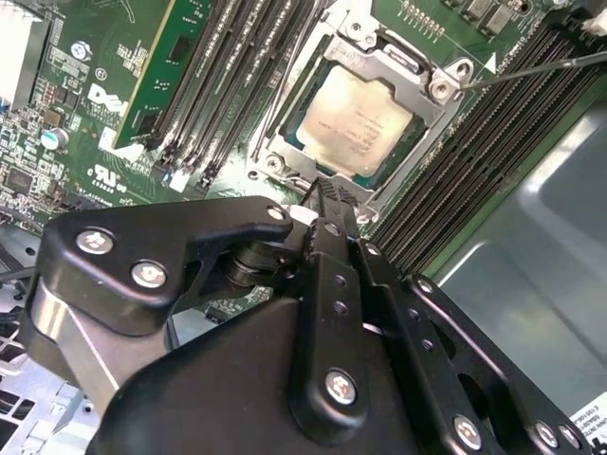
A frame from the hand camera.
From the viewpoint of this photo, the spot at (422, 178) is 19.1 centimetres away.
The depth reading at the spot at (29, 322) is 7.4 centimetres.
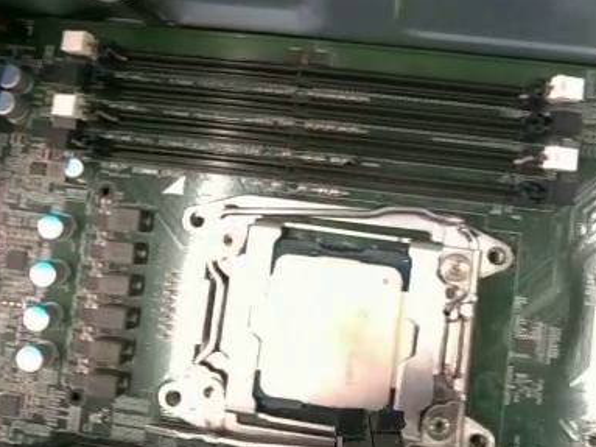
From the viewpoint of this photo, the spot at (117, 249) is 19.6 centimetres away.
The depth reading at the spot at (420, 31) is 18.6 centimetres.
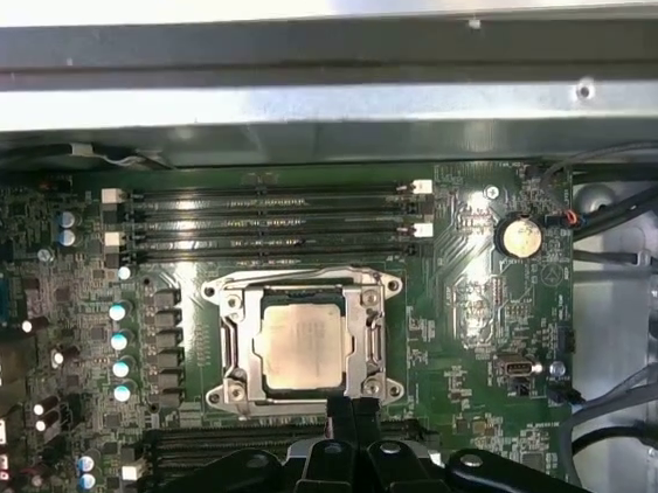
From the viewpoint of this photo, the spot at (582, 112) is 9.0 centimetres away.
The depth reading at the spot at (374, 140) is 17.7 centimetres.
